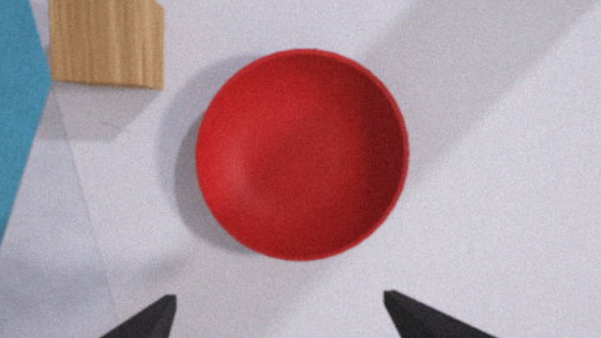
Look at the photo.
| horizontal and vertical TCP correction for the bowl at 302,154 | Right 2.0 cm, up 5.3 cm |
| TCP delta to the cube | Left 8.6 cm, up 11.7 cm, forward 5.4 cm |
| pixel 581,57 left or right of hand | Right |
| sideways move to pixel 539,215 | Right 17.4 cm |
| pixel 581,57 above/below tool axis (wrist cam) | Up 11.1 cm |
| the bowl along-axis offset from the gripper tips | 9.4 cm |
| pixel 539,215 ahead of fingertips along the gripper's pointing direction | 9.3 cm |
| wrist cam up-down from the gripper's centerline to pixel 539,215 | Up 1.4 cm |
